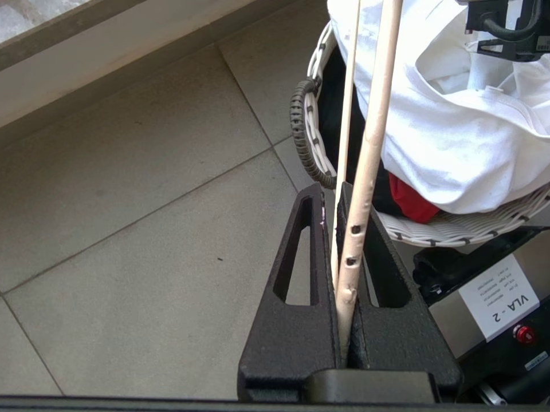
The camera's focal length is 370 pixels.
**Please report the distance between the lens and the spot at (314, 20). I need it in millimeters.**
799 millimeters

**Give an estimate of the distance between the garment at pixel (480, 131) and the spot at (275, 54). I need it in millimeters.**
523 millimeters

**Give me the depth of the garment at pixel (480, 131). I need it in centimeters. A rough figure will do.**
39 centimeters

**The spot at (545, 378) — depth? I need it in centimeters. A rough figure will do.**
57 centimeters

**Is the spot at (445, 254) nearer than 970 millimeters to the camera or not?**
yes

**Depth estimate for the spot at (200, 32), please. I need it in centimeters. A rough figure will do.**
73 centimeters

